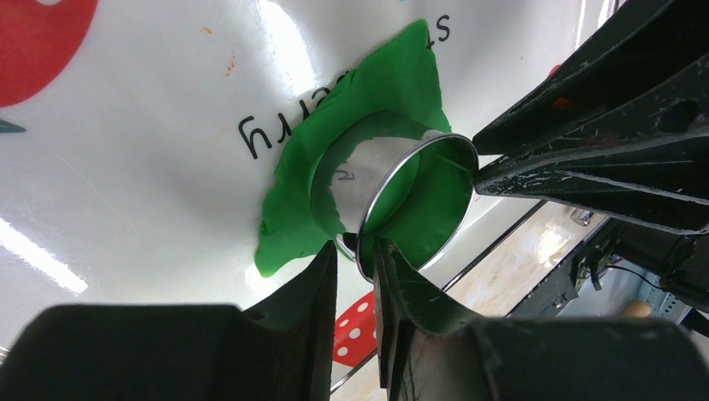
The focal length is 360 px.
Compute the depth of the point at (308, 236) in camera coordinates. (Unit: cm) About 16.9 centimeters.
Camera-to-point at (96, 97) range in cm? About 10.2 centimeters.
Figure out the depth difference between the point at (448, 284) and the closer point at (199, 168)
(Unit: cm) About 15.6 centimeters.
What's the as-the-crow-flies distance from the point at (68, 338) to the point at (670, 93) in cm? About 12.6 centimeters.
